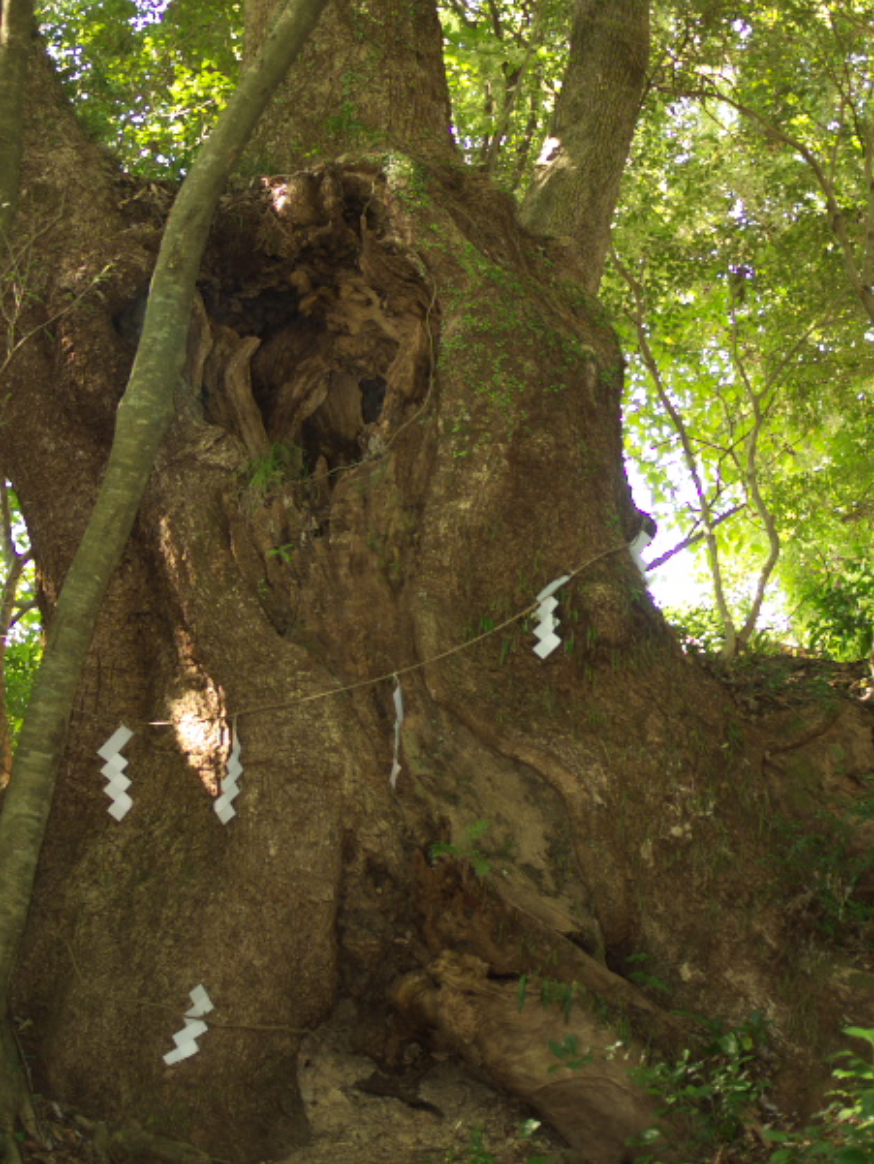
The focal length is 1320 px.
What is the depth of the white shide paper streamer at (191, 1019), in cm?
398.2
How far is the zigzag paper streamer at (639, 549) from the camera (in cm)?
498.4
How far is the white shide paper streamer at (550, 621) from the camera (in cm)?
454.7
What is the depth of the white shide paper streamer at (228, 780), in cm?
430.1
